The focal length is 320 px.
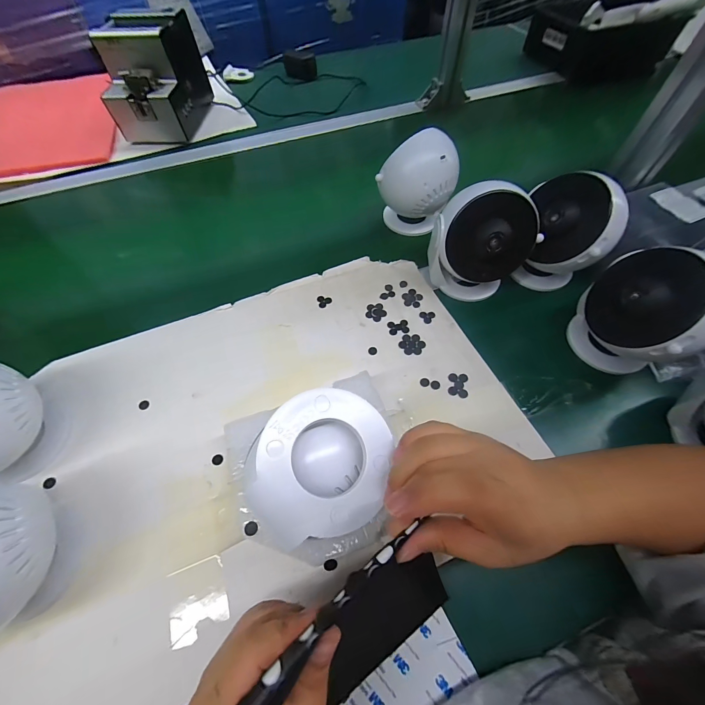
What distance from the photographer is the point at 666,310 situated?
0.286 meters

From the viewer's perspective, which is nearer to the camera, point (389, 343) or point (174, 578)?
point (174, 578)

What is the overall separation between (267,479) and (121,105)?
742 millimetres

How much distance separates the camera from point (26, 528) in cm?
22.2

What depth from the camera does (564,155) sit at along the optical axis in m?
1.124

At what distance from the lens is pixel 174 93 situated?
0.567 m

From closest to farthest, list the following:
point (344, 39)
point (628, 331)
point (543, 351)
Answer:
point (628, 331), point (543, 351), point (344, 39)

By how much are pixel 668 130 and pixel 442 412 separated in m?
0.415

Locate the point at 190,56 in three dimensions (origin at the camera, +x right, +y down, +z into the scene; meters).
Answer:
(-0.309, -0.565, 0.609)

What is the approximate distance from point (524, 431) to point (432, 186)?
312mm

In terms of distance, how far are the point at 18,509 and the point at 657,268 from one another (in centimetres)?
55.6

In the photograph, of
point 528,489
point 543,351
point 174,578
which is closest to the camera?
point 528,489

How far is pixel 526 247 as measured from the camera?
36.0cm

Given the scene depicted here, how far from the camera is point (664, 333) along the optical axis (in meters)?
0.285

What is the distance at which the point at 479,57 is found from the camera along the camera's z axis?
4.481ft

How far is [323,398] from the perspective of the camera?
0.689 ft

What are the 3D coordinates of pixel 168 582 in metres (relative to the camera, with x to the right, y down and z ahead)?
(-0.154, 0.192, 0.267)

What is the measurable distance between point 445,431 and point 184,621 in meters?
0.258

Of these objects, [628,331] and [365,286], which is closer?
[628,331]

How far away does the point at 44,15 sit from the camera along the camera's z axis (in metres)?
0.706

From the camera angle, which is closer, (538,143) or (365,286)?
(365,286)

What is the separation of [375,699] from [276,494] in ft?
0.595

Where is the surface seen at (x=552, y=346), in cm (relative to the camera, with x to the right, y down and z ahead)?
(23.8, -0.7, 38.1)
